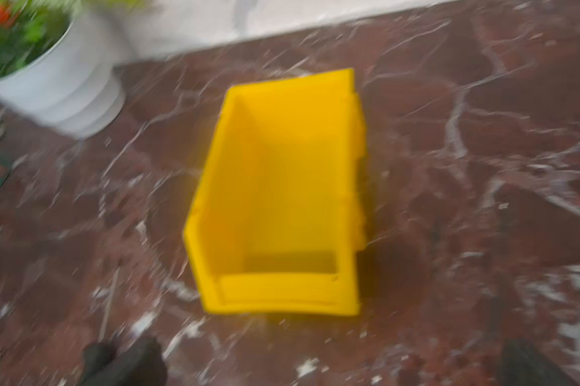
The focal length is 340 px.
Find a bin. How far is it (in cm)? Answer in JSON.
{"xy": [284, 178], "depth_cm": 34.6}
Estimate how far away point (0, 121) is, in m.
0.548
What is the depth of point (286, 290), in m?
0.246
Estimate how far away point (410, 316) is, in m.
0.253
